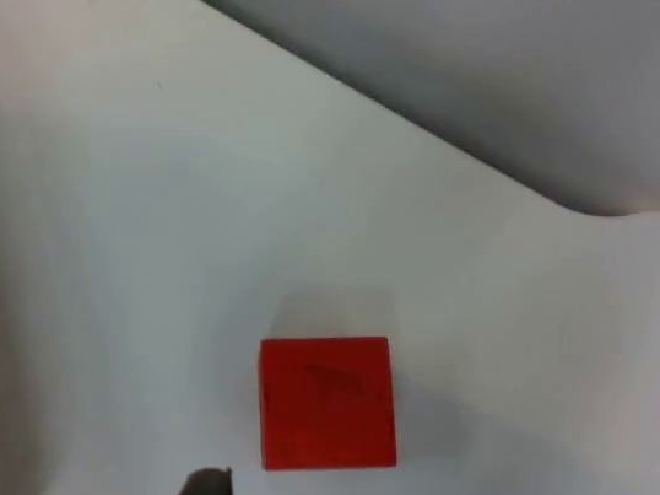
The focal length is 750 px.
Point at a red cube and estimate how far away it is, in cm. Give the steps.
Pixel: (325, 387)
Endpoints: (260, 405), (391, 401)
Apparent size = sqrt((391 - 260)^2 + (405 - 401)^2) = 131 px
Real size: about 4.9 cm
Depth = focal length * real size / apparent size = 750 * 4.9 / 131 = 28.1 cm
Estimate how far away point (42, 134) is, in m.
0.351
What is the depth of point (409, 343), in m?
0.333
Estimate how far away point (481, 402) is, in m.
0.328
